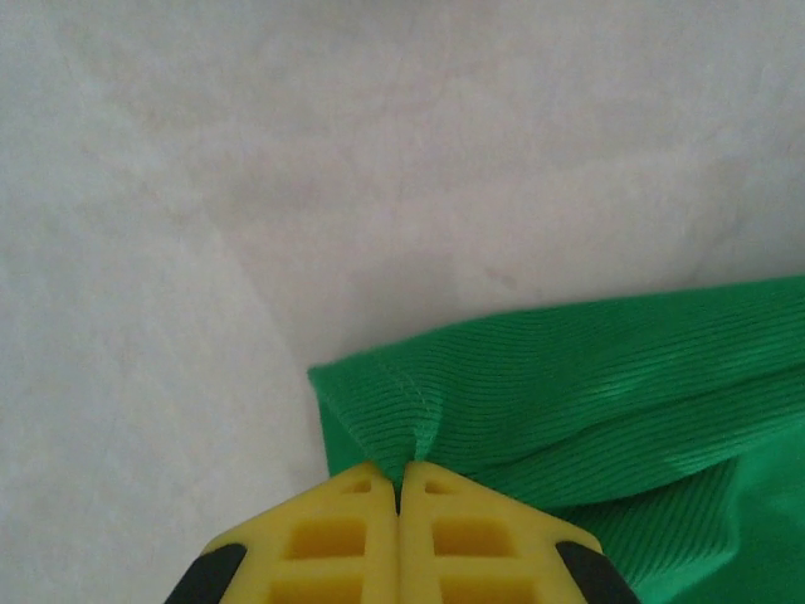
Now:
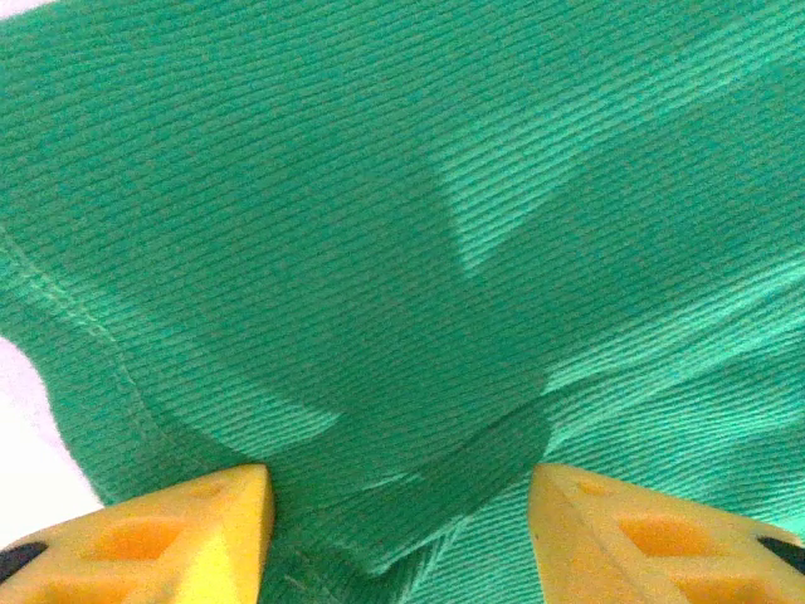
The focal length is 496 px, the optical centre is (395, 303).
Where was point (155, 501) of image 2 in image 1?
on the gripper
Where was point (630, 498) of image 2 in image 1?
on the gripper
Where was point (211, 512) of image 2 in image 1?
on the gripper
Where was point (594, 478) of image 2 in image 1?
on the gripper
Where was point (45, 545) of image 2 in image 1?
on the gripper
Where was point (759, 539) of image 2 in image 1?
on the gripper
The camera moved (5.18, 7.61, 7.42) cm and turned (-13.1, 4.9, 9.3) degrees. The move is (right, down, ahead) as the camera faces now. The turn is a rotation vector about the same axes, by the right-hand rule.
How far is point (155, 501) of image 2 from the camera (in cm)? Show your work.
In image 1: it moves with the camera, so can't triangulate
Depth ≈ 7.4 cm
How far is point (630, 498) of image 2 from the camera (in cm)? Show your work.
In image 1: it moves with the camera, so can't triangulate
Depth ≈ 7.4 cm
